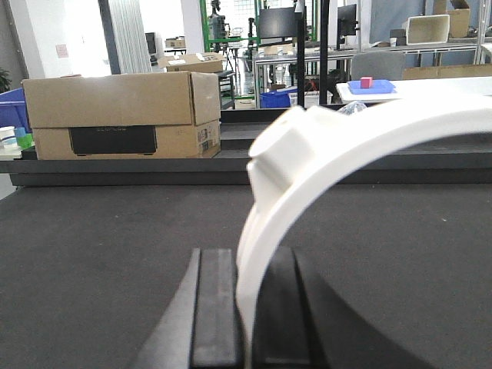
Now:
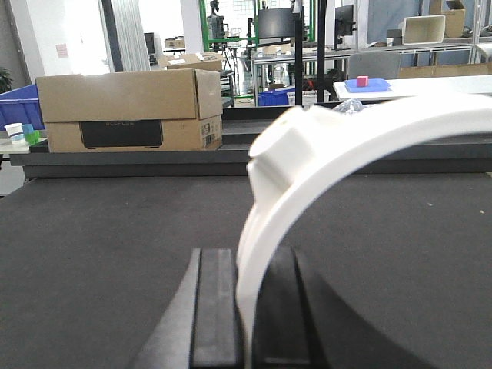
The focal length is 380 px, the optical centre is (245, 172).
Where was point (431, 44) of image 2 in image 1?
[435, 44]
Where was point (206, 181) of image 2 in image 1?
[202, 191]
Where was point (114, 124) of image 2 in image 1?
[105, 129]
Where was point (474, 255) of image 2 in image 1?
out of view
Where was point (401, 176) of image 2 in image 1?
[410, 186]
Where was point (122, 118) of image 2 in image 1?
[113, 123]
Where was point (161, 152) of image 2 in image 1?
[155, 160]
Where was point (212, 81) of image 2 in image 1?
[209, 84]
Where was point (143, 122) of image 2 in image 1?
[135, 128]
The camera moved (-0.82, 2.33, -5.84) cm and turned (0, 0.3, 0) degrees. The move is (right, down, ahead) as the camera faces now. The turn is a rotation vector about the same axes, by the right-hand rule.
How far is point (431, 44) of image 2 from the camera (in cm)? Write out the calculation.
Same point in image 1: (435, 44)
Lens distortion: small
With the camera's turn undone = (435, 44) rotated by (0, -0.3, 0) degrees = (433, 44)
Disparity in x = 433 - 431 = 2 px, too small to triangulate
Depth ≈ 327.9 cm
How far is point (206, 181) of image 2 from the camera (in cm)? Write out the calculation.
Same point in image 1: (202, 191)
Lens distortion: small
With the camera's turn undone = (202, 191) rotated by (0, -0.3, 0) degrees = (200, 191)
Disparity in y = 191 - 181 = 10 px
Pixels from centre = 191 - 172 = 19 px
Depth = (focal length × move down - pixels from centre × move ahead) / disparity = (380 × 2.33 - 19 × (-5.84)) / 10 = (885.4 - (-110.96)) / 10 = 996.36 / 10 = 99.6 cm
